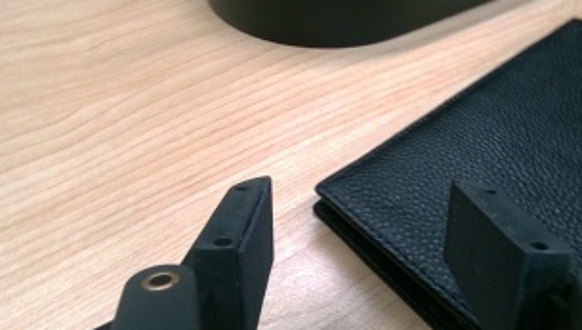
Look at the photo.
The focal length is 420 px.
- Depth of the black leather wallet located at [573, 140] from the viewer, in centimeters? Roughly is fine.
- 16 cm
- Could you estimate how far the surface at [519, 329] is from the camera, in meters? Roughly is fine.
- 0.07 m
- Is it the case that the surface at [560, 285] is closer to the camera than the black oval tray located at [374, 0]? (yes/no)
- Yes
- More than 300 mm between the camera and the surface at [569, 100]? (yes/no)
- No
